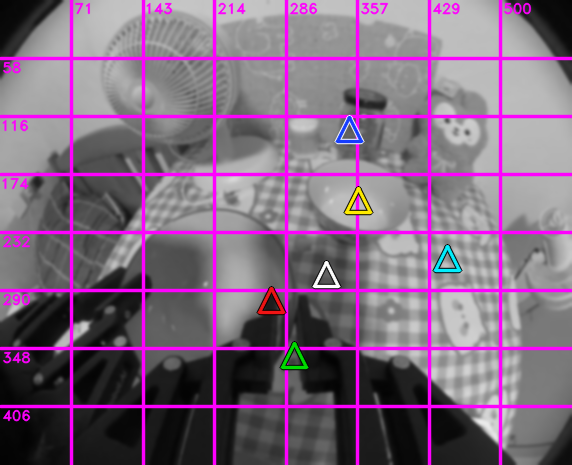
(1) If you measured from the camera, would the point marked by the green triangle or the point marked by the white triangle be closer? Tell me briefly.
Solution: The point marked by the green triangle is nearer.
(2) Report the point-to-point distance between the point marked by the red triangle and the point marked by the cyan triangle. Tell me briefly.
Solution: I'd say 284 mm.
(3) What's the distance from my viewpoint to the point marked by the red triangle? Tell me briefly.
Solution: Somewhere near 110 mm.
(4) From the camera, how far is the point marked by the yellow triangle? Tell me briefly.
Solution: I'd say 287 mm.
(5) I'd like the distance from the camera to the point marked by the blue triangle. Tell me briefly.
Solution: Close to 300 mm.
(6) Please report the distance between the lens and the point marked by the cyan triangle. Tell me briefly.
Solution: Close to 257 mm.
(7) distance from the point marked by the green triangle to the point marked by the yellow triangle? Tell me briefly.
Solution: Around 212 mm.
